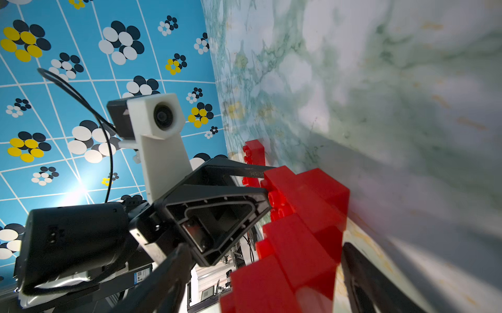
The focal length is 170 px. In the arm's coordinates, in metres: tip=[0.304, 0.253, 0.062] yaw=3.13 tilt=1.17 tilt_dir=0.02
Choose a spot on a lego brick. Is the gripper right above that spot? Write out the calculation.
Lego brick: at (307, 265)
Going straight down, the gripper lands at: (343, 220)
Gap right in the image ~ 0.023 m, ignoring height (the point only appears left of the landing spot because of the viewpoint)
Gap up in the image ~ 0.018 m, ignoring height (the point only appears below the landing spot because of the viewpoint)
Image right, in the arm's axes = (cos(yaw), sin(yaw)) = (cos(3.13), sin(3.13)) = (-1.000, 0.012)
Image up, in the arm's axes = (-sin(yaw), cos(yaw)) = (-0.012, -1.000)
Move = gap right * image right + gap up * image up = 0.023 * (-1.000, 0.012) + 0.018 * (-0.012, -1.000) = (-0.023, -0.018) m
Goal = tip + move = (0.304, 0.253) + (-0.023, -0.018) = (0.281, 0.235) m
Distance to move = sqrt((-0.023)**2 + (-0.018)**2) = 0.029 m
Lined up (within 0.02 m)? 0.029 >= 0.02, so no
